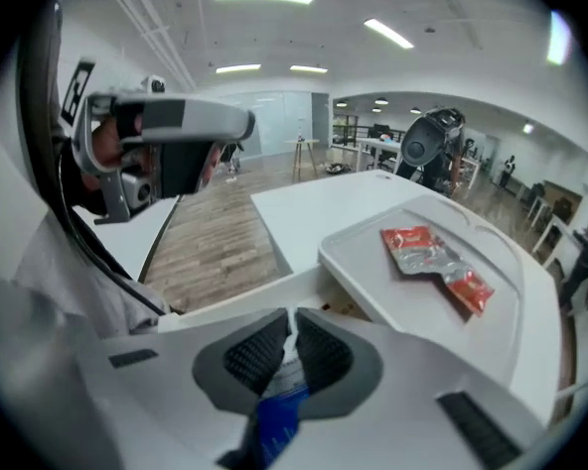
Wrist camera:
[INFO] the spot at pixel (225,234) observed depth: 1.58 m
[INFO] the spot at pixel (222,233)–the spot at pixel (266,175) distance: 2.06 m
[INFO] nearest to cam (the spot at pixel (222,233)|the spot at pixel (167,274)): the spot at pixel (167,274)
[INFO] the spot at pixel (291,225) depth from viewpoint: 0.31 m
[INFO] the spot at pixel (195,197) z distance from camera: 2.51 m
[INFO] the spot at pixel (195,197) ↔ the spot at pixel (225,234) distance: 1.62 m
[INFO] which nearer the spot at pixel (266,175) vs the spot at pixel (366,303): the spot at pixel (366,303)
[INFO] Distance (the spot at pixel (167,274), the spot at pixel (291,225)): 1.52 m
